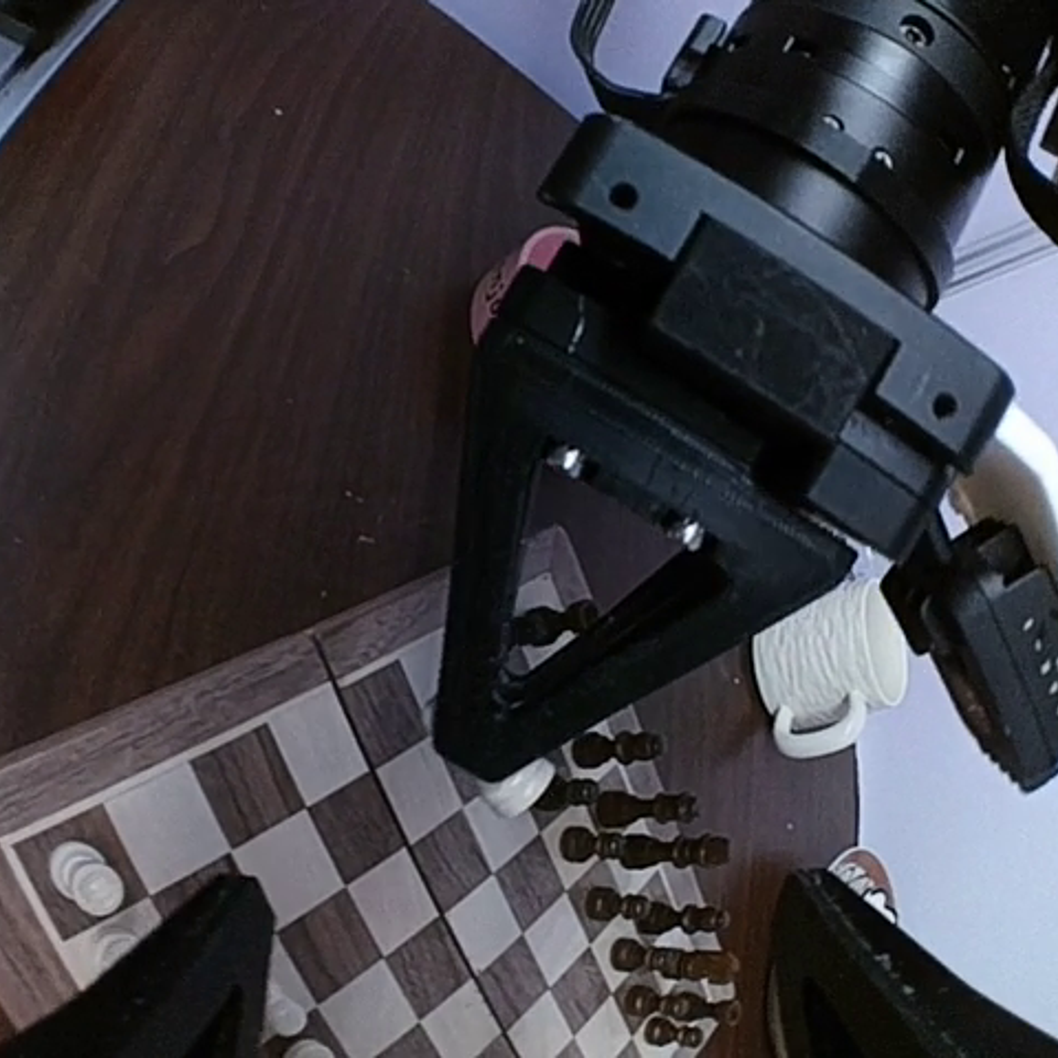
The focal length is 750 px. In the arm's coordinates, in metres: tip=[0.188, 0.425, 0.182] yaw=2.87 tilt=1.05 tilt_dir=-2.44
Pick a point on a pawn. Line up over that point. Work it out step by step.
Pawn: at (664, 1030)
Spot straight below the gripper: (174, 852)
Error right in the picture ≈ 0.225 m
Error up in the picture ≈ -0.095 m
Picture right, in the arm's axes = (cos(yaw), sin(yaw)) = (cos(2.87), sin(2.87)) = (-0.963, 0.268)
Picture up, in the arm's axes = (-sin(yaw), cos(yaw)) = (-0.268, -0.963)
Move = error right * picture right + error up * picture up = 0.225 * (-0.963, 0.268) + (-0.095) * (-0.268, -0.963) = (-0.191, 0.152) m
Target = tip + move = (0.188, 0.425) + (-0.191, 0.152) = (-0.003, 0.577) m
Length of the move = sqrt((-0.191)^2 + 0.152^2) = 0.244 m
Lined up to begin with (within 0.02 m)? 0.244 >= 0.02, so no
